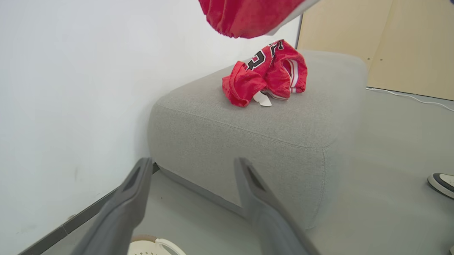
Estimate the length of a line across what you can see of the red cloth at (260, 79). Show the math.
True span ≈ 21.7 cm
Edges: (225, 95), (304, 60)
Span in the image = √((304 - 225)² + (95 - 60)²) = 86 px
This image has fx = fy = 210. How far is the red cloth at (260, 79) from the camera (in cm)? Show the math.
Depth = focal length · true span / span in the image = 210 · 21.7 / 86 = 53.0 cm
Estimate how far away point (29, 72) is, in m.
0.42
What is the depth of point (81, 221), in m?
0.63
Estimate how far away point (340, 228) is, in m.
0.60
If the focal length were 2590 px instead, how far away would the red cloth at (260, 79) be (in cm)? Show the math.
Depth = focal length · true span / span in the image = 2590 · 21.7 / 86 = 653.5 cm
